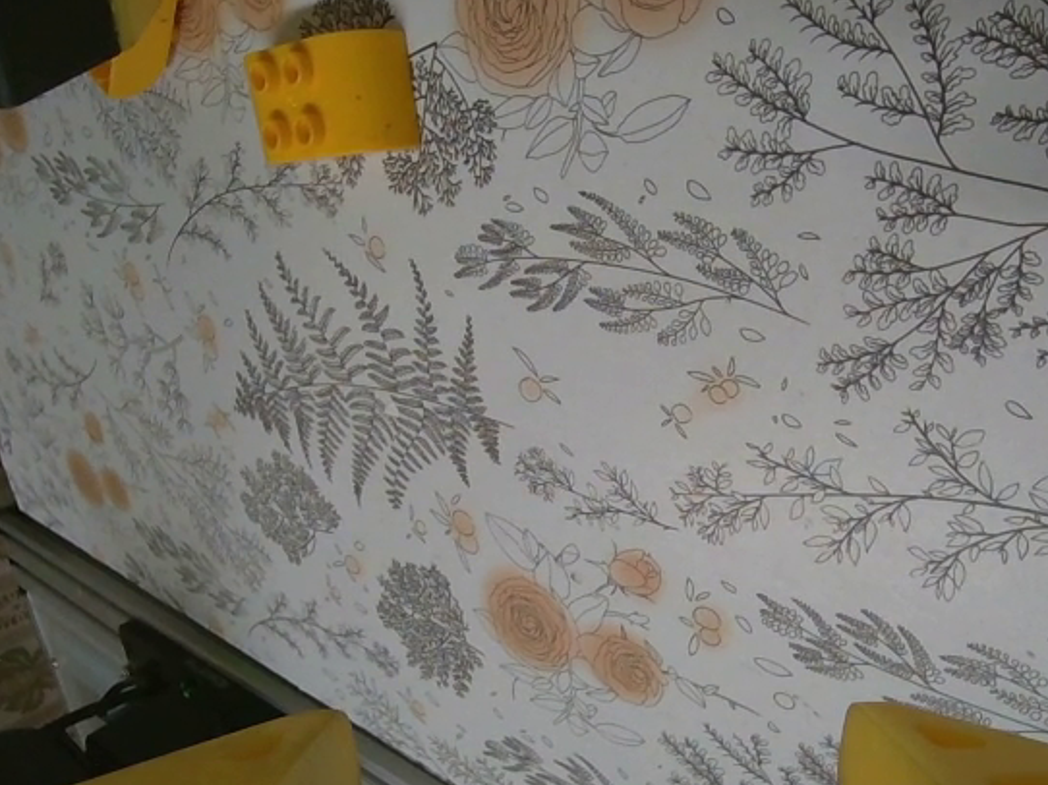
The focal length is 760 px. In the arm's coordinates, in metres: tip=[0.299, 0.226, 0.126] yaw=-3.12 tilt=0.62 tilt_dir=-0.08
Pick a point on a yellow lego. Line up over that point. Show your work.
Yellow lego: pixel (333, 95)
Spot straight below the gripper: (868, 453)
Error right in the image ≈ -0.151 m
Error up in the image ≈ 0.085 m
Image right, in the arm's axes = (cos(yaw), sin(yaw)) = (cos(-3.12), sin(-3.12)) = (-1.000, -0.022)
Image up, in the arm's axes = (-sin(yaw), cos(yaw)) = (0.022, -1.000)
Move = error right × image right + error up × image up = -0.151 × (-1.000, -0.022) + 0.085 × (0.022, -1.000) = (0.153, -0.082) m
Target = tip + move = (0.299, 0.226) + (0.153, -0.082) = (0.452, 0.144) m
Length of the move = √(0.153² + (-0.082)²) = 0.174 m
Lined up to begin with (within 0.02 m)? 0.174 ≥ 0.02, so no
